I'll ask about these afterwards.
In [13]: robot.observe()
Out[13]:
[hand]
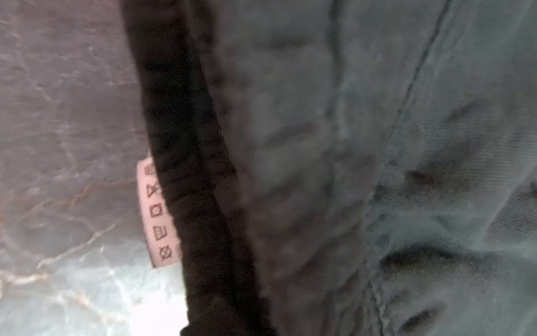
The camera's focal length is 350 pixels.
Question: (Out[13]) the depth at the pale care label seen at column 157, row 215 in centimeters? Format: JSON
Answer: {"answer_cm": 14.3}

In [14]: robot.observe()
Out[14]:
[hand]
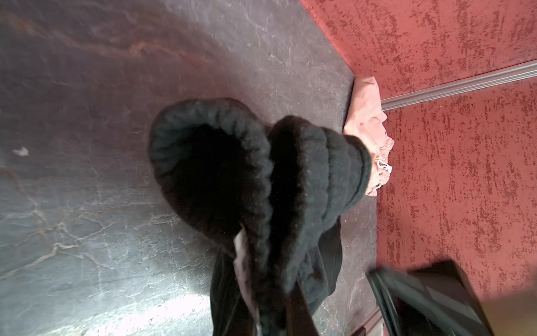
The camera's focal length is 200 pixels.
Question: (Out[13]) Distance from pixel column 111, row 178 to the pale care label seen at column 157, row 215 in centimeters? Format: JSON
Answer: {"answer_cm": 2.1}

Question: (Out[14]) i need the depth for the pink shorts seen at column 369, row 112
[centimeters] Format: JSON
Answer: {"answer_cm": 60.4}

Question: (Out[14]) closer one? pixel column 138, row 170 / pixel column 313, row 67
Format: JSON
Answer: {"answer": "pixel column 138, row 170"}

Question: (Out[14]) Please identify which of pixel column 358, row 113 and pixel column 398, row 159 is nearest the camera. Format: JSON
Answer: {"answer": "pixel column 358, row 113"}

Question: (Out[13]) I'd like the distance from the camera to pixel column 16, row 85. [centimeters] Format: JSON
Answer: {"answer_cm": 13.7}

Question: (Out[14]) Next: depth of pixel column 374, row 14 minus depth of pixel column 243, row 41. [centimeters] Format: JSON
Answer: {"answer_cm": 16.1}

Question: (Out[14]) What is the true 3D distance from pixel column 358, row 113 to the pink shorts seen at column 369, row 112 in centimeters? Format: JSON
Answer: {"answer_cm": 6.4}

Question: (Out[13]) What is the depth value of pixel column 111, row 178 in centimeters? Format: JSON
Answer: {"answer_cm": 14.6}

